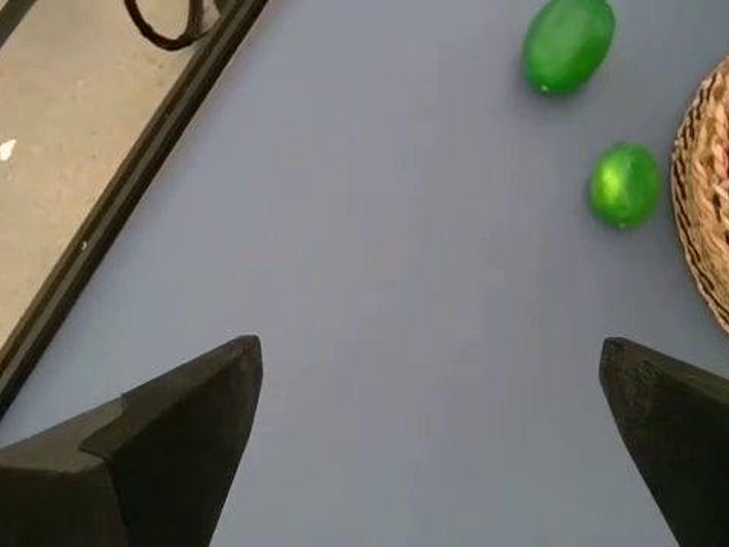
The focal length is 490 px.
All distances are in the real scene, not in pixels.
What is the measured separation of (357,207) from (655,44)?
1.022ft

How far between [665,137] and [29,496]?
49.2 cm

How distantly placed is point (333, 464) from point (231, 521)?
0.087 m

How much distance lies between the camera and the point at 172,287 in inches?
16.15

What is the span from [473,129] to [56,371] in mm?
397

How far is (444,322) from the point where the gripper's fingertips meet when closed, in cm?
29.0

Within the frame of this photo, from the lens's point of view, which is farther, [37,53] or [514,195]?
[37,53]

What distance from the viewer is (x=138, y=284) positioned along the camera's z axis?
0.412 meters

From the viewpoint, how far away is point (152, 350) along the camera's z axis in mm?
400

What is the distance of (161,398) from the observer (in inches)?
3.00

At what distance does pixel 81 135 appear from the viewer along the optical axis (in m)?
1.400

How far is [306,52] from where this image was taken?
1.477 feet

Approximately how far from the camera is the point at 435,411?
0.380 m

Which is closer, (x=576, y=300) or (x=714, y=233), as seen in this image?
(x=714, y=233)

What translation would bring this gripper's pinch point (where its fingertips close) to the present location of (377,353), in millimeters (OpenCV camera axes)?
(-5, 43, 283)

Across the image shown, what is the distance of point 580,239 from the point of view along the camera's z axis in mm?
401

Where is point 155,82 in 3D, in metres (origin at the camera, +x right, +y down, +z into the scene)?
(-0.592, -0.541, 1.422)

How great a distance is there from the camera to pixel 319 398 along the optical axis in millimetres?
386

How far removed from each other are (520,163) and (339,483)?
0.301m

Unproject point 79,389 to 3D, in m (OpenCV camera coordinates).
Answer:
(-0.225, 0.092, 0.396)

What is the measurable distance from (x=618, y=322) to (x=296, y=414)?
26.7 cm

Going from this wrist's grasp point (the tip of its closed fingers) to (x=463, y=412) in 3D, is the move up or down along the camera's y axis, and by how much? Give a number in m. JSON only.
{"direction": "down", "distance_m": 0.088}

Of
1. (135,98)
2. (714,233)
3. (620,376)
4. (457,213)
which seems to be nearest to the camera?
(620,376)

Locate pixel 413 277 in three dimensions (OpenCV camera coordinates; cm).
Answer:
(4.1, 0.3, 40.2)

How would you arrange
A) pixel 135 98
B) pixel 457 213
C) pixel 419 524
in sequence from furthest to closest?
pixel 135 98 > pixel 457 213 > pixel 419 524

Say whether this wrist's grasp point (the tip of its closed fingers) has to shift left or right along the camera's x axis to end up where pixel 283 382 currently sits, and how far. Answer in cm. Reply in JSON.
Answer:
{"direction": "left", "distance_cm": 7.9}
